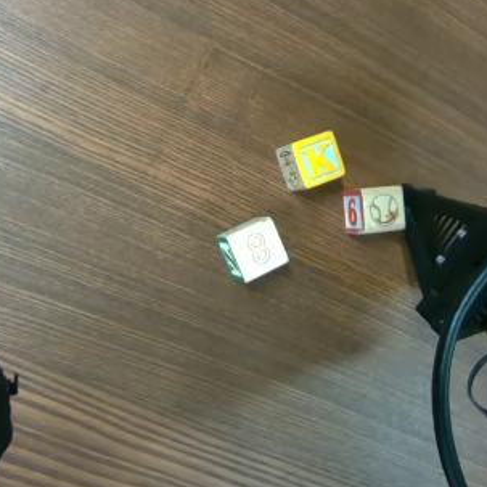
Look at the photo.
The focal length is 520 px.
Question: need width of the yellow cube
In cm, please.
Answer: 3.6

Question: How far from the camera would you say the yellow cube is (cm)?
Answer: 32.1

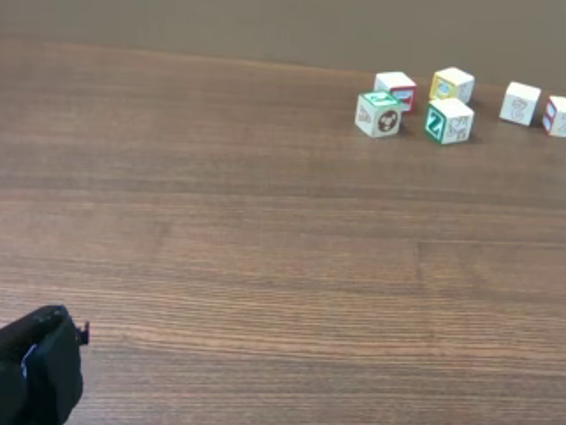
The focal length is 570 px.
Question: need width of the baseball cube at pixel <378, 106>
In cm, please.
Answer: 4.0

Question: How far from the camera would you say the baseball cube at pixel <378, 106> is (cm)?
Answer: 49.2

